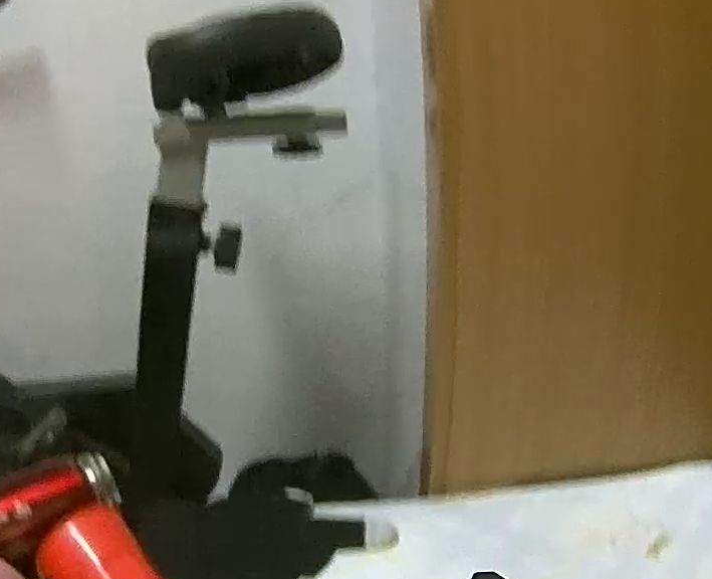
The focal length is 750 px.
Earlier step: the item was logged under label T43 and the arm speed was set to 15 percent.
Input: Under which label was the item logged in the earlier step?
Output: The item was logged under label T43.
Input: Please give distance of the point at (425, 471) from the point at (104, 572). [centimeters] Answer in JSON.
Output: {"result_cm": 26.3}
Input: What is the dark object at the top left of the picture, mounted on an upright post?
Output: A black padded seat
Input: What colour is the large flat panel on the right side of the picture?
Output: The panel is brown.
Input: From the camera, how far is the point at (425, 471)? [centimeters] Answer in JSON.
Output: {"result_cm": 55.7}
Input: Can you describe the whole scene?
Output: A black padded seat on an adjustable post stands in front of a pale wall, with a brown wood-like panel to the right. Red cylindrical objects are at the lower left, and dark items sit along the bottom beside a pale surface. The image is slightly blurry.
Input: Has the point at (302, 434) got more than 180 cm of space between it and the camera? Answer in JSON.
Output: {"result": false}
